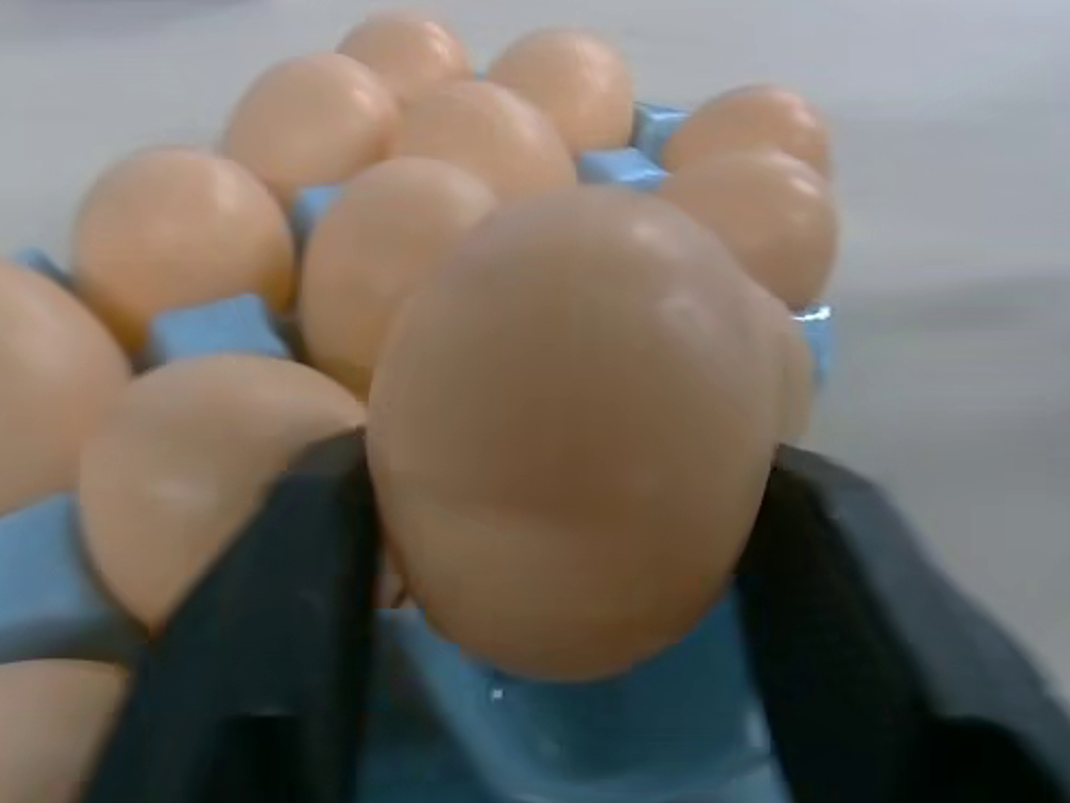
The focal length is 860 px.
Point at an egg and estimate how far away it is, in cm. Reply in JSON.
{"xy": [572, 434], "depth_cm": 7.5}
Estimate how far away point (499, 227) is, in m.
0.084
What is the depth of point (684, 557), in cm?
7.8
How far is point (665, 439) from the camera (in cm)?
7.5
